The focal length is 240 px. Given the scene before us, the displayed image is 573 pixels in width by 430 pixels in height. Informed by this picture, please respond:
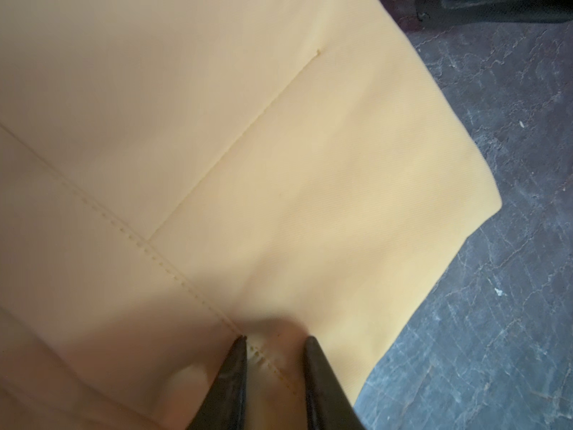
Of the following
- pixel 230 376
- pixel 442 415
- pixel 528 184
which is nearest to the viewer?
pixel 230 376

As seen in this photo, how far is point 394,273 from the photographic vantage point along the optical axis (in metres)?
0.114

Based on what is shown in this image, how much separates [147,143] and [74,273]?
4.7 centimetres

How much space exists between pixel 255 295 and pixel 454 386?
0.139m

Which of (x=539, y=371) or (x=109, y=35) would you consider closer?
(x=109, y=35)

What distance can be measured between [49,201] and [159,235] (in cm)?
3.5

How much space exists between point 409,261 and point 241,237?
80mm

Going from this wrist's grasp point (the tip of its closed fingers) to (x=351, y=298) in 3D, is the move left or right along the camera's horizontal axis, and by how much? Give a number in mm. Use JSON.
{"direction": "right", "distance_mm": 32}

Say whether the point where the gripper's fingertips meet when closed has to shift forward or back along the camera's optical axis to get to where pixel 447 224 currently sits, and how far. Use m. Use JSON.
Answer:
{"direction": "forward", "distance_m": 0.031}

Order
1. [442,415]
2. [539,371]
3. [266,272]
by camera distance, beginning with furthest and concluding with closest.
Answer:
[539,371]
[442,415]
[266,272]

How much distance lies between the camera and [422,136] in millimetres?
119

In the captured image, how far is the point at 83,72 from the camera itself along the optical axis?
8.0 cm

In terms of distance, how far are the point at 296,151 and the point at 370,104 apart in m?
0.041

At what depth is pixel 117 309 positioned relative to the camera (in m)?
0.077

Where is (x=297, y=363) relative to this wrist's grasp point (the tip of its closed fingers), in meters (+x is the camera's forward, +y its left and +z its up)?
(-0.002, -0.008, -0.004)

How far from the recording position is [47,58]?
78mm

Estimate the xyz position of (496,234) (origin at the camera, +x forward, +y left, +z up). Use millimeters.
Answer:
(182, -151, -13)

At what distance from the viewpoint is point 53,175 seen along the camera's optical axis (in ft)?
0.248

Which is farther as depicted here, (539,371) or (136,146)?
(539,371)

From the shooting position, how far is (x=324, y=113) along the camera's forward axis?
0.102m

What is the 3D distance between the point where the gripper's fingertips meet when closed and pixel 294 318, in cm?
1.4

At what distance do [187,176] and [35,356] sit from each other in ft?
0.229

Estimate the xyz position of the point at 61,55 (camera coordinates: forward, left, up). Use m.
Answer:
(0.079, 0.078, 0.051)

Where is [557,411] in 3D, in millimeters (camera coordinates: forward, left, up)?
(174, -184, -125)

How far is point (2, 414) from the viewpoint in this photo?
0.223 ft

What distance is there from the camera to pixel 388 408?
129 mm

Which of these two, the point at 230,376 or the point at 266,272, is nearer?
the point at 230,376
